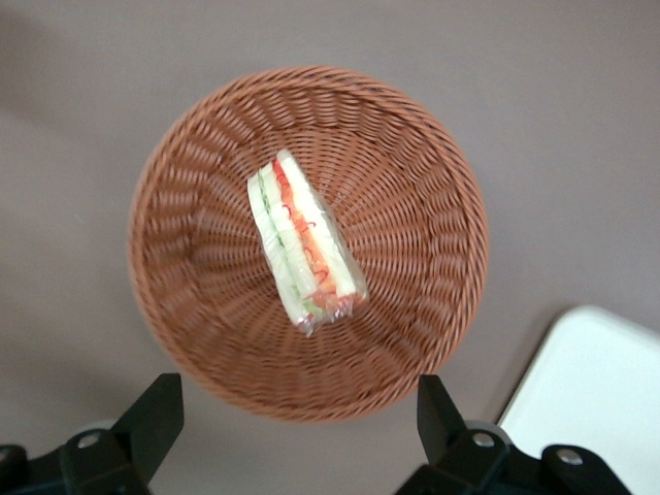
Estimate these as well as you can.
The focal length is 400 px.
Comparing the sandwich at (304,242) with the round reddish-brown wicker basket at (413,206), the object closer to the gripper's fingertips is the sandwich.
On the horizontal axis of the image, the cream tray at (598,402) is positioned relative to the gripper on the right.
